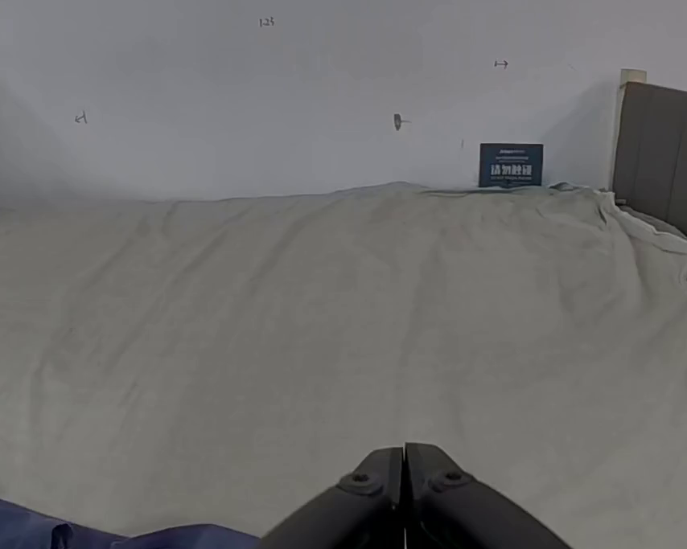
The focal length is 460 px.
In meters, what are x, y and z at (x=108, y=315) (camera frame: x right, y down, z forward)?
(-0.381, 0.068, 0.682)

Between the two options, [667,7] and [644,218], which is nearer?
[644,218]

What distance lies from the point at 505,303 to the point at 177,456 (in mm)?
469

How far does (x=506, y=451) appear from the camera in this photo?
15.91 inches

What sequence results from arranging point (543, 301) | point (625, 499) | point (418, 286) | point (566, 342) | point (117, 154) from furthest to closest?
point (117, 154), point (418, 286), point (543, 301), point (566, 342), point (625, 499)

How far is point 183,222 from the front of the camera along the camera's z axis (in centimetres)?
106.4

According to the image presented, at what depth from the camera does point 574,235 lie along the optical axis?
79.6 centimetres

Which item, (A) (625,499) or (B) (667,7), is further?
(B) (667,7)

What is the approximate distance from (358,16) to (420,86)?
24.6 cm

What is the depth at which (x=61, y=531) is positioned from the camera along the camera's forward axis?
33.6 centimetres

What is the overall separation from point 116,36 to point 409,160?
3.090ft

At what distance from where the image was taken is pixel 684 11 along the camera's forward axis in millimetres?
882

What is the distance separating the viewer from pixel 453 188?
1221 mm

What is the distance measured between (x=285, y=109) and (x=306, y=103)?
0.06m

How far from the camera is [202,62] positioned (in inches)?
45.03

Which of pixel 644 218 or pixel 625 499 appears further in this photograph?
pixel 644 218

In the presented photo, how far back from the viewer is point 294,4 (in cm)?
105.1

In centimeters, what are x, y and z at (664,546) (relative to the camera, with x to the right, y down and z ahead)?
(25.7, 23.6, 27.3)

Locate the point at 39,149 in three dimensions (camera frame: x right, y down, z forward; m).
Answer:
(-1.050, -0.400, 1.321)

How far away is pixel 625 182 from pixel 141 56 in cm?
135.1

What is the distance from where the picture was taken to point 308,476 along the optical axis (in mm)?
411

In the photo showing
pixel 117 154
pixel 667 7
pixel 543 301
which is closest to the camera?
pixel 543 301

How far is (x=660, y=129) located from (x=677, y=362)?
0.58 m
